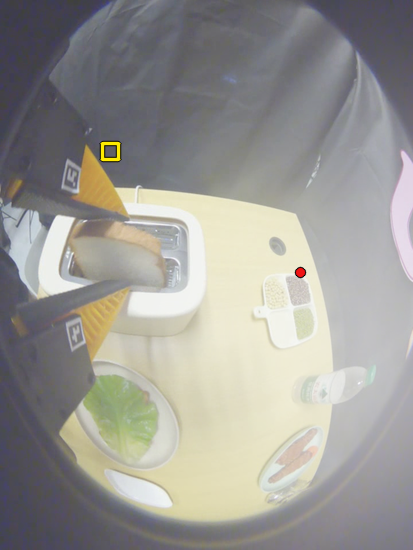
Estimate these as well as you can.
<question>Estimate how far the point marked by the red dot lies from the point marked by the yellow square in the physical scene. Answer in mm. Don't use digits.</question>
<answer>Eight hundred seventy-six millimetres</answer>
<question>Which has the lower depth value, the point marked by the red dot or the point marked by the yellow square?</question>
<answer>The point marked by the red dot</answer>
